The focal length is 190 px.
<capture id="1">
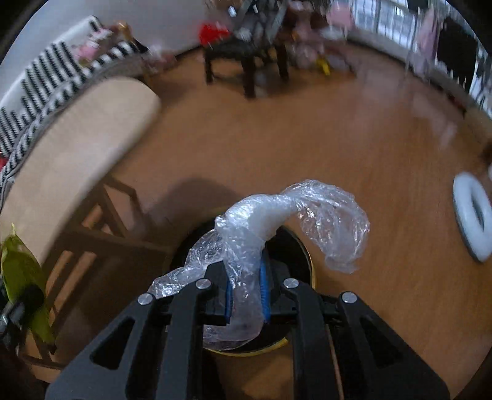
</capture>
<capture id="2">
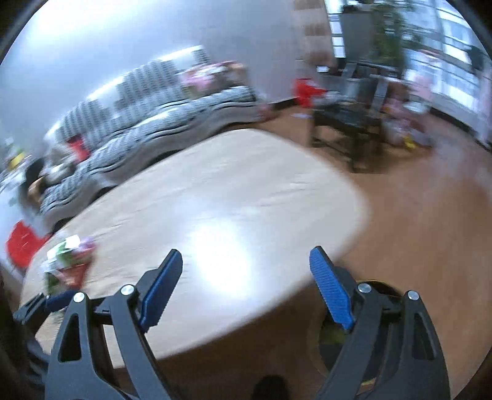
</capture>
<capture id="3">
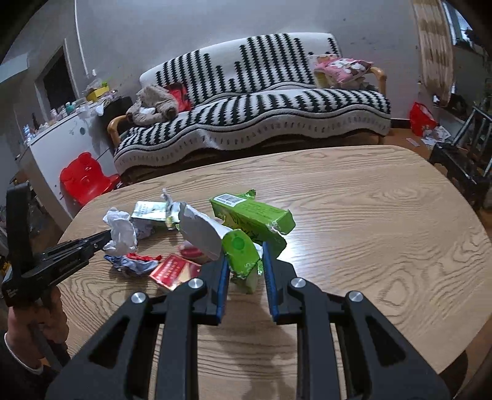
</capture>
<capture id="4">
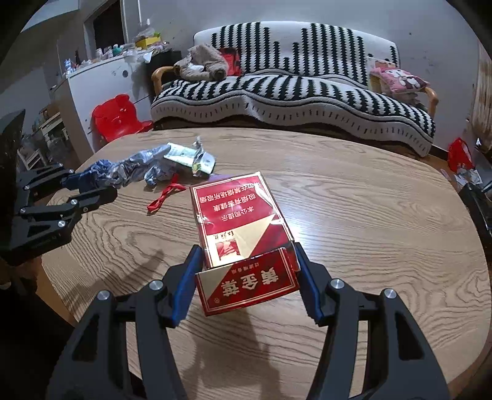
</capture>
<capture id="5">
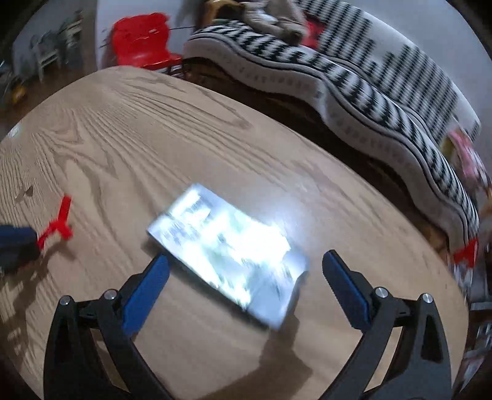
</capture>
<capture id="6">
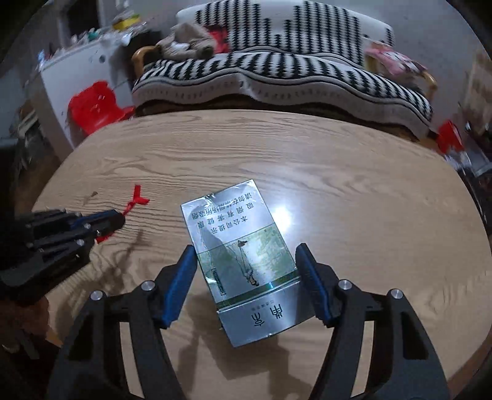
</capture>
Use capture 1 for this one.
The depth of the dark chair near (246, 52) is 71.2 cm.
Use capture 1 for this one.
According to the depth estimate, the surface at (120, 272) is 54.9 cm from the camera.
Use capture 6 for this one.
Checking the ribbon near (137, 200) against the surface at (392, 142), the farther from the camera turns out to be the surface at (392, 142).
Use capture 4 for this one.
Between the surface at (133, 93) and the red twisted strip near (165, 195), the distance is 150.8 cm.
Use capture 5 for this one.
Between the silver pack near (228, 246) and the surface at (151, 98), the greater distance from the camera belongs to the surface at (151, 98).
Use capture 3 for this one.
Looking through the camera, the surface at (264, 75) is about 110.5 cm away.
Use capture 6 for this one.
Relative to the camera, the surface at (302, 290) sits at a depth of 9.9 cm.
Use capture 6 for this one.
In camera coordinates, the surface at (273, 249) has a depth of 11.1 cm.
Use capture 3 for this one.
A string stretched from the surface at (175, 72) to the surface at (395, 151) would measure 146.7 cm.
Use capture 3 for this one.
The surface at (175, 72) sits 111.7 cm from the camera.
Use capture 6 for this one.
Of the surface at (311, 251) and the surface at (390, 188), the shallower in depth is the surface at (311, 251).
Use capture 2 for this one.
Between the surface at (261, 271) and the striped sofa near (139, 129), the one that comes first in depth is the surface at (261, 271).
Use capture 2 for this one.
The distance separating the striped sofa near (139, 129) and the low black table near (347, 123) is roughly 121.1 cm.
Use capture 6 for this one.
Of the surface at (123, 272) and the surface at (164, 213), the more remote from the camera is the surface at (164, 213).
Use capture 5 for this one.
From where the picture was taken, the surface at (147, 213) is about 12.3 cm away.
